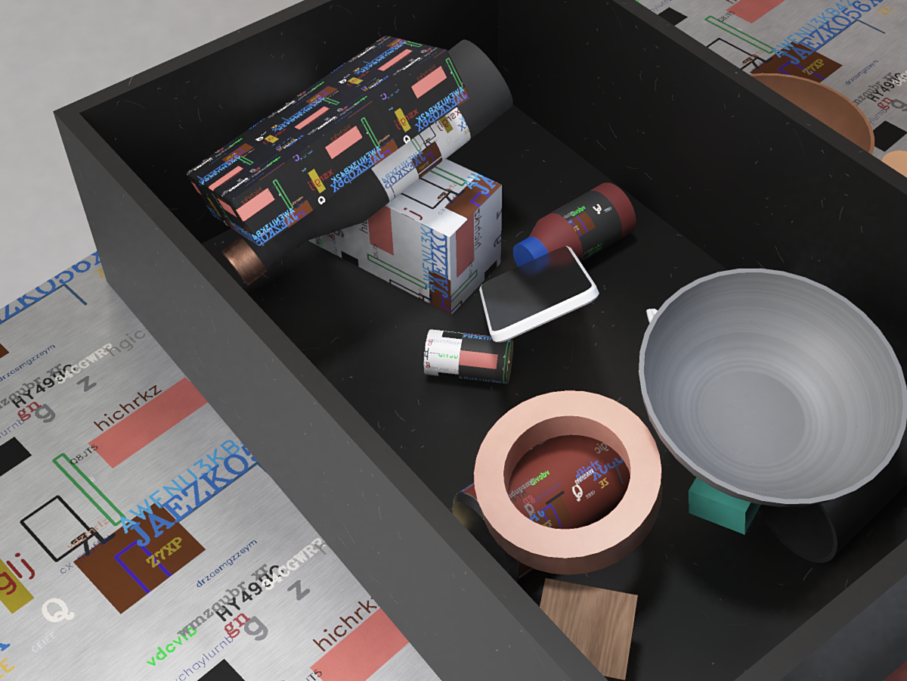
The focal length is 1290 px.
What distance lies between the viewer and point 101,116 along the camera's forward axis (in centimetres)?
90.0

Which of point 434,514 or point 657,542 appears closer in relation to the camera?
point 434,514

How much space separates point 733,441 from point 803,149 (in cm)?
21.9

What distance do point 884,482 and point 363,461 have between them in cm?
34.2

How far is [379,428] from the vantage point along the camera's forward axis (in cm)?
91.3

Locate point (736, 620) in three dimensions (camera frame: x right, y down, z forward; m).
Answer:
(0.178, 0.176, 0.810)

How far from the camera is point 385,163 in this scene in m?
0.898

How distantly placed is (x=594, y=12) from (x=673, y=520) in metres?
0.395

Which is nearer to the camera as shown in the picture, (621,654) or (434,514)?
(434,514)

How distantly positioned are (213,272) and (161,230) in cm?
5.3

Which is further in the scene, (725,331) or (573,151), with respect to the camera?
(573,151)

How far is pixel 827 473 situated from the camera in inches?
30.37

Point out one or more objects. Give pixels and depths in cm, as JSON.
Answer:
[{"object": "battery", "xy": [468, 356], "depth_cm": 91.8}, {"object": "block", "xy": [593, 623], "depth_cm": 74.9}]

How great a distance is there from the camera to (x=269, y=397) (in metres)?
0.794

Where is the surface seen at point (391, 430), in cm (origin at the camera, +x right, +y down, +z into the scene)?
(-4.4, 6.4, 91.2)

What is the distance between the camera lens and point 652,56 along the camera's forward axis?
0.958 metres

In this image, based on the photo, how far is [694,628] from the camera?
2.646 feet

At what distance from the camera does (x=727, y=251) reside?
0.999m
